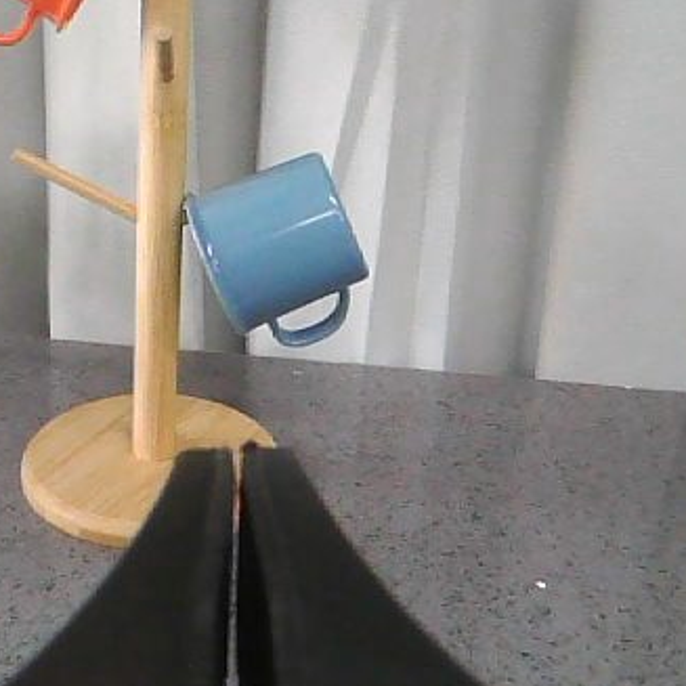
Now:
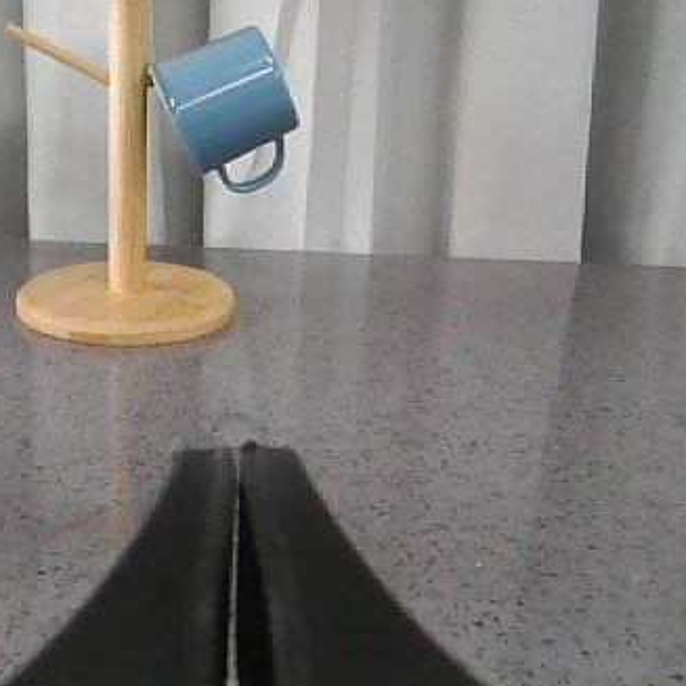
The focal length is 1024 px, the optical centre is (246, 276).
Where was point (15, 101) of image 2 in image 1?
[36, 177]
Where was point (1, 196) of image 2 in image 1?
[18, 282]
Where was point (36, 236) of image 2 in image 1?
[57, 334]
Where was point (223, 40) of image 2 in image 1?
[275, 170]
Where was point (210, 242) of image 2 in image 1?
[256, 350]
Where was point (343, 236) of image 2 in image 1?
[411, 348]
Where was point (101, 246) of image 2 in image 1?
[130, 353]
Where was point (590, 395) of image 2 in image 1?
out of view
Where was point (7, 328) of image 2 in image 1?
[8, 511]
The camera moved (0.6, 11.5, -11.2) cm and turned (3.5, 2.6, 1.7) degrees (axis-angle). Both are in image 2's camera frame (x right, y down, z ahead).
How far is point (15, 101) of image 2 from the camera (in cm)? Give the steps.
Same point in image 1: (36, 177)
Lens distortion: small
With the camera's turn undone = (36, 177) rotated by (-3.5, -2.6, -1.7) degrees = (-14, 246)
Shift in y = 246 - 101 = 145 px
Pixels from centre = 246 - 276 = -30 px
Depth = (focal length * move down - pixels from centre * move ahead) / shift = (1024 * 11.5 - (-30) * (-11.2)) / 145 = (11776 - 336) / 145 = 11440 / 145 = 78.9 cm
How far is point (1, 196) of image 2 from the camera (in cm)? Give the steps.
Same point in image 1: (18, 282)
Lens distortion: small
With the camera's turn undone = (18, 282) rotated by (-3.5, -2.6, -1.7) degrees = (-31, 353)
Shift in y = 353 - 196 = 157 px
Pixels from centre = 353 - 276 = 77 px
Depth = (focal length * move down - pixels from centre * move ahead) / shift = (1024 * 11.5 - 77 * (-11.2)) / 157 = (11776 - (-862.4)) / 157 = 12638.4 / 157 = 80.5 cm
